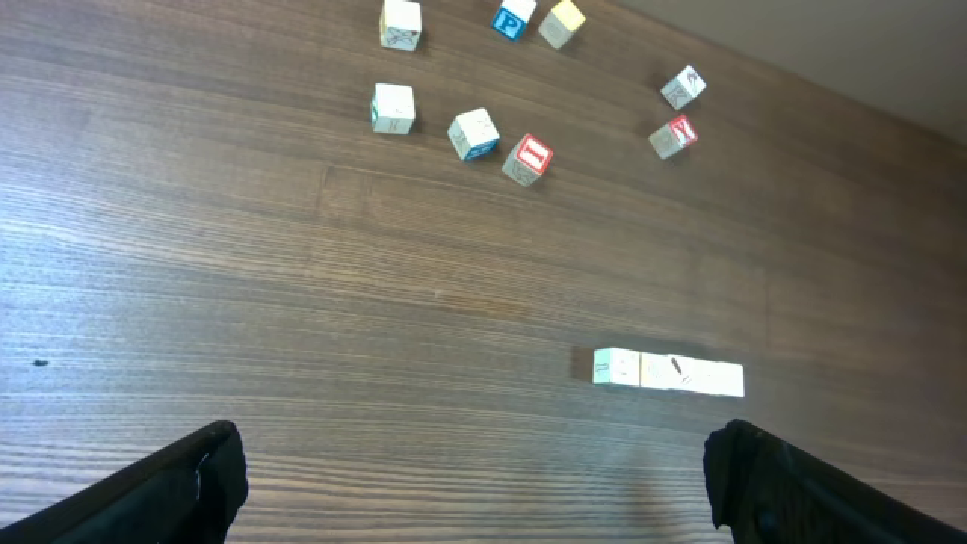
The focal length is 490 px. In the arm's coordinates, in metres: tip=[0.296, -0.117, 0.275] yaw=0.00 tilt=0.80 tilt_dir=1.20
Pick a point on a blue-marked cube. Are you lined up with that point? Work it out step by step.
Blue-marked cube: pixel (472, 133)
Spot straight below the gripper: (342, 419)
Error right in the image ≈ 0.084 m
Error up in the image ≈ 0.236 m
Image right, in the arm's axes = (cos(yaw), sin(yaw)) = (cos(0.00), sin(0.00)) = (1.000, 0.000)
Image up, in the arm's axes = (-sin(yaw), cos(yaw)) = (0.000, 1.000)
Move = error right × image right + error up × image up = 0.084 × (1.000, 0.000) + 0.236 × (0.000, 1.000) = (0.084, 0.236) m
Goal = tip + move = (0.296, -0.117) + (0.084, 0.236) = (0.380, 0.119) m
Length of the move = √(0.084² + 0.236²) = 0.251 m
Lined up (within 0.02 m)? 0.251 ≥ 0.02, so no
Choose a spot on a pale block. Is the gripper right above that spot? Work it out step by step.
Pale block: pixel (395, 105)
Spot straight below the gripper: (342, 419)
Error right in the image ≈ 0.017 m
Error up in the image ≈ 0.247 m
Image right, in the arm's axes = (cos(yaw), sin(yaw)) = (cos(0.00), sin(0.00)) = (1.000, 0.000)
Image up, in the arm's axes = (-sin(yaw), cos(yaw)) = (0.000, 1.000)
Move = error right × image right + error up × image up = 0.017 × (1.000, 0.000) + 0.247 × (0.000, 1.000) = (0.017, 0.247) m
Goal = tip + move = (0.296, -0.117) + (0.017, 0.247) = (0.313, 0.130) m
Length of the move = √(0.017² + 0.247²) = 0.248 m
Lined up (within 0.02 m)? 0.248 ≥ 0.02, so no
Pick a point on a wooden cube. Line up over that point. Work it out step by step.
Wooden cube: pixel (401, 23)
Spot straight below the gripper: (342, 419)
Error right in the image ≈ 0.017 m
Error up in the image ≈ 0.328 m
Image right, in the arm's axes = (cos(yaw), sin(yaw)) = (cos(0.00), sin(0.00)) = (1.000, 0.000)
Image up, in the arm's axes = (-sin(yaw), cos(yaw)) = (0.000, 1.000)
Move = error right × image right + error up × image up = 0.017 × (1.000, 0.000) + 0.328 × (0.000, 1.000) = (0.017, 0.328) m
Goal = tip + move = (0.296, -0.117) + (0.017, 0.328) = (0.313, 0.211) m
Length of the move = √(0.017² + 0.328²) = 0.328 m
Lined up already (within 0.02 m)? 0.328 ≥ 0.02, so no
